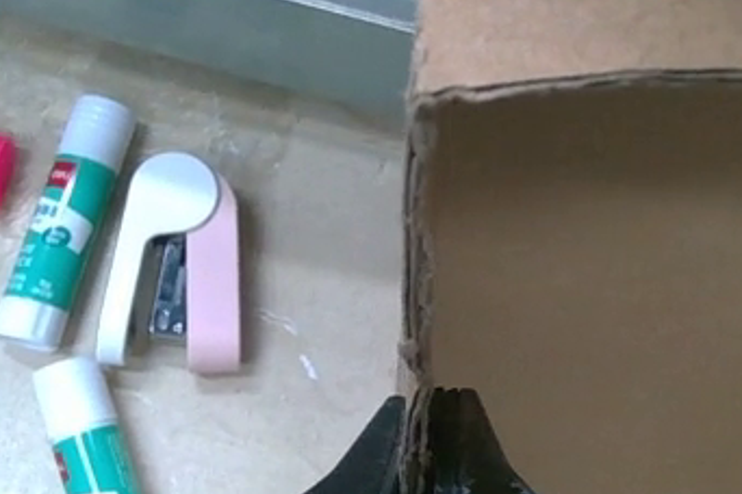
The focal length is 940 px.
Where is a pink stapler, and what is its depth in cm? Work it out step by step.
Pixel: (174, 278)
Edges: (168, 152), (168, 339)
Apparent span = 339 - 152 = 187 px
True span ≈ 5.7 cm
Distance from the camera = focal length · true span / apparent span = 940 · 5.7 / 187 = 28.7 cm
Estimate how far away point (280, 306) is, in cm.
31.1
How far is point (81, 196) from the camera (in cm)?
28.8
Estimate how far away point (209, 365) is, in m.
0.28
